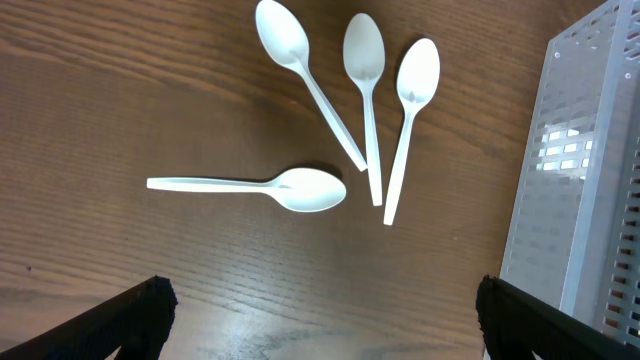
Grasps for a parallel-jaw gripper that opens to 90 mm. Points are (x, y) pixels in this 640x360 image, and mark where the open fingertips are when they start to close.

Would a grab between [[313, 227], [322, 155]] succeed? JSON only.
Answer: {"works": true}

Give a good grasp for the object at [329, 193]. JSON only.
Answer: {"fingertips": [[298, 222], [301, 157]]}

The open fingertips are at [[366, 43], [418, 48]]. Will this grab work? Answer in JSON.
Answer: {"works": false, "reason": "finger_hits_object"}

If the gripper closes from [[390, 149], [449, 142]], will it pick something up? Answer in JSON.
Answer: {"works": false, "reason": "slips"}

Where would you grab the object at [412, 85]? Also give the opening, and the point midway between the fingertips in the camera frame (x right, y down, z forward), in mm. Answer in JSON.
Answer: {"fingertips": [[388, 80], [442, 82]], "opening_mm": 51, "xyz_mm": [86, -90, 298]}

